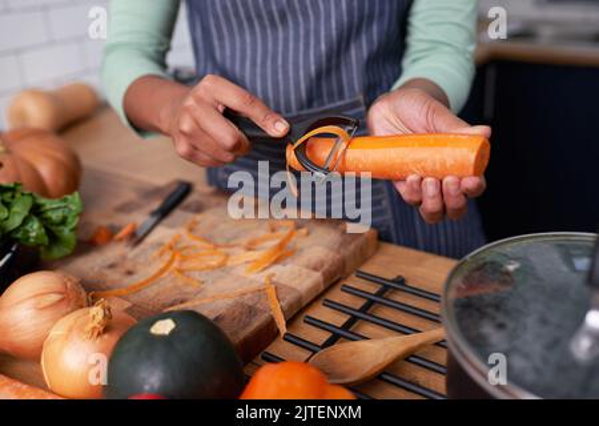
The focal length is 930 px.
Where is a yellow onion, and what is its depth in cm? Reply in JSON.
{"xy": [83, 350], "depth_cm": 77.0}
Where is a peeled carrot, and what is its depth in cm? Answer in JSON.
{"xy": [403, 156], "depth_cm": 87.7}
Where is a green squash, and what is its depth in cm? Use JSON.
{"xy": [175, 360], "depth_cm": 70.0}
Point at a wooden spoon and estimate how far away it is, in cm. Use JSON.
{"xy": [369, 356], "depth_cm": 79.8}
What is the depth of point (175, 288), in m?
0.952
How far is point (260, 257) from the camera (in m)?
0.988
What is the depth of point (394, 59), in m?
1.191
